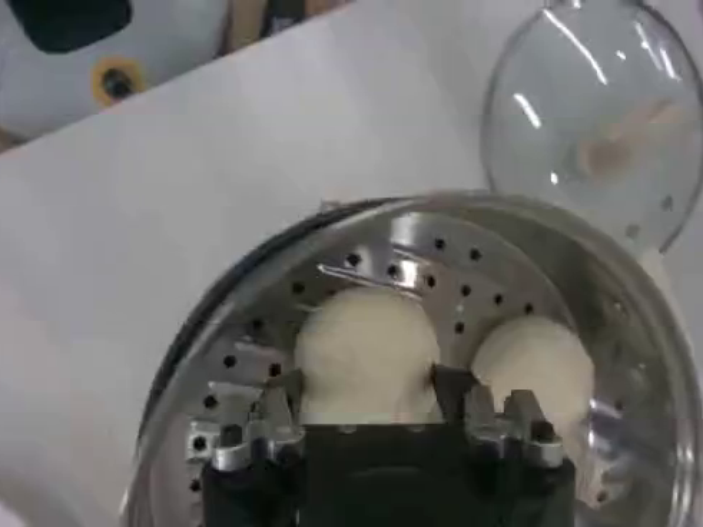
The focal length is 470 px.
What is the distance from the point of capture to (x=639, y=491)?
0.276 metres

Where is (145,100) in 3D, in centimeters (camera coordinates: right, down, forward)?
(-16.4, -12.8, 36.9)

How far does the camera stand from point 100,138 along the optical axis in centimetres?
35.8

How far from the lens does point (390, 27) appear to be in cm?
43.0

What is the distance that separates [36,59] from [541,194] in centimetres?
82.0

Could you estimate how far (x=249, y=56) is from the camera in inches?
15.51

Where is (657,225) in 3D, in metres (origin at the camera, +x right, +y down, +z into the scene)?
(0.345, -0.042, 0.523)

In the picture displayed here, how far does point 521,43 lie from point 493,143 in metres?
0.108

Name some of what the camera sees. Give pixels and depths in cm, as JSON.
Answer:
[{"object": "baozi", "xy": [364, 355], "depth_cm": 20.5}]

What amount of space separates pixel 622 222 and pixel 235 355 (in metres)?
0.453

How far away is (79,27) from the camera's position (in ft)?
2.505

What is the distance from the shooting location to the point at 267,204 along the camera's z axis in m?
0.398

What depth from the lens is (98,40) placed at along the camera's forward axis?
2.552 feet

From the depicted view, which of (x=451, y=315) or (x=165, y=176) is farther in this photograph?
(x=165, y=176)

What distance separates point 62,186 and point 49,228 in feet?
0.108

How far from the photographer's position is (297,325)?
0.253 m

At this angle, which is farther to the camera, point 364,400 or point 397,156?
point 397,156

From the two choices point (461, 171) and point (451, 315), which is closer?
point (451, 315)
